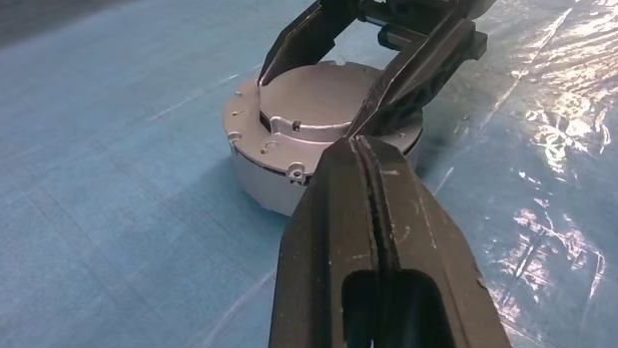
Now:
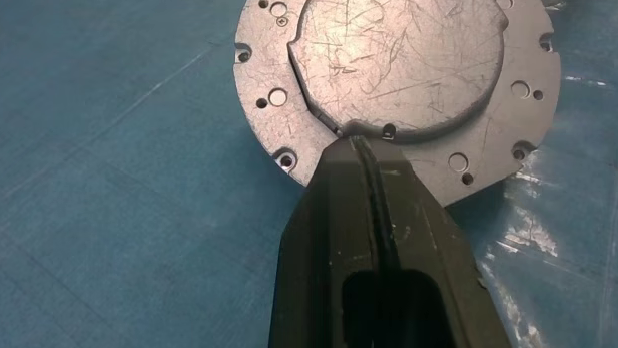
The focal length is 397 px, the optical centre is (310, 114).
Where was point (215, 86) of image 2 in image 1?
[199, 117]
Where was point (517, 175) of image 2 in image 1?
hidden
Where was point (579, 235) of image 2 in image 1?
hidden
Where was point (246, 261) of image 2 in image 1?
[184, 218]
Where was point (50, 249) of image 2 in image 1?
[68, 200]
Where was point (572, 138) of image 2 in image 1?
hidden
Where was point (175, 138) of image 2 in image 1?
[163, 146]
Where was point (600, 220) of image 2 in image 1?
hidden
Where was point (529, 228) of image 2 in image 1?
hidden
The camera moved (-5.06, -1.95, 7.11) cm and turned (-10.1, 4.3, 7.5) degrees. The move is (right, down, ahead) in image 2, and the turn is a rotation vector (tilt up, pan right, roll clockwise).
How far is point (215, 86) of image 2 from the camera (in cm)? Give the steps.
Match in image 1: (199, 117)
Lens distortion: small
Corrected for the turn = (199, 117) rotated by (10.1, -4.3, -7.5) degrees = (161, 63)
Disparity in x = 161 - 215 = -54 px
Pixels from centre = 161 - 310 = -149 px
Depth = (focal length * move right - pixels from centre * move ahead) / disparity = (397 * (-5.06) - (-149) * 7.11) / (-54) = (-2008.82 - (-1059.39)) / (-54) = -949.43 / (-54) = 17.6 cm
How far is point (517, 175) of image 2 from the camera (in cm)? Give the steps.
Match in image 1: hidden, so can't triangulate
Depth: about 12.6 cm
